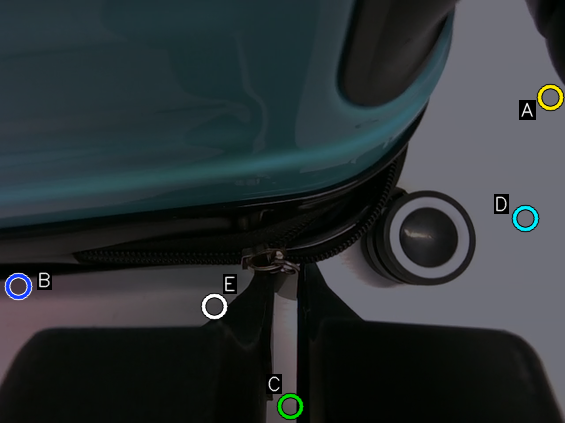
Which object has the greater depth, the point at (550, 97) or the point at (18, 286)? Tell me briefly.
The farther one is the point at (550, 97).

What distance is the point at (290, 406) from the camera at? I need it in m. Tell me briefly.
0.202m, roughly.

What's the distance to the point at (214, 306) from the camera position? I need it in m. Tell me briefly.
The point at (214, 306) sits about 0.218m away.

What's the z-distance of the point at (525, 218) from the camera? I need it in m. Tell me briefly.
I'd estimate 0.242m.

